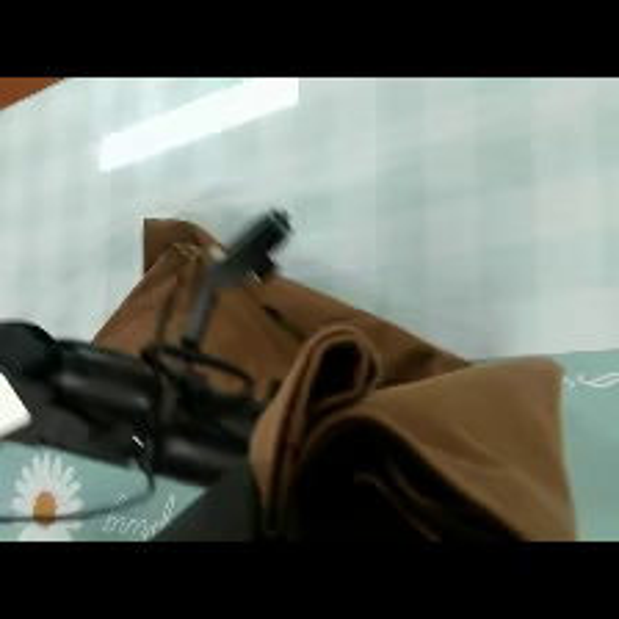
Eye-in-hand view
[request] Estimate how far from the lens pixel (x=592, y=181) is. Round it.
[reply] 42 centimetres
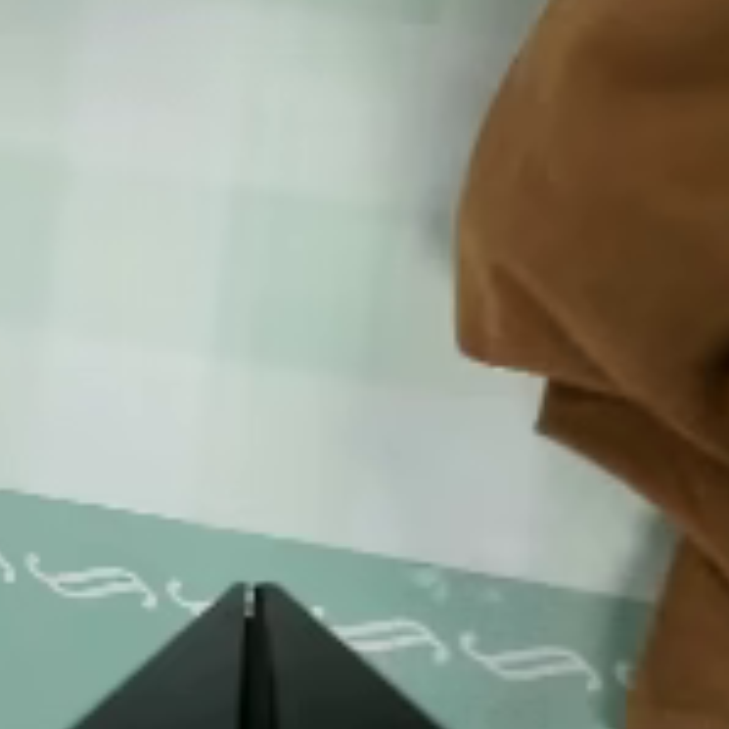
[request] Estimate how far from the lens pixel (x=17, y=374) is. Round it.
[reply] 26 centimetres
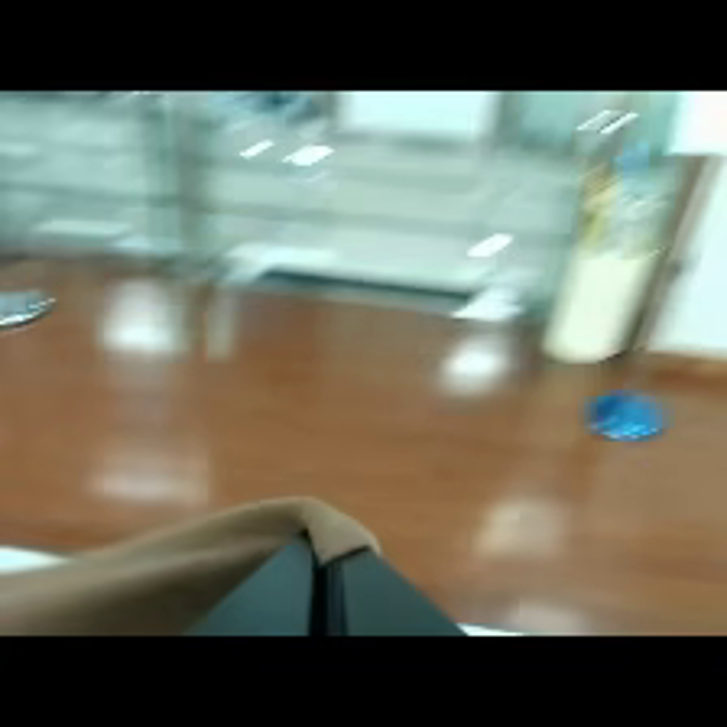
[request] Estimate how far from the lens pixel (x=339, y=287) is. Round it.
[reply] 124 centimetres
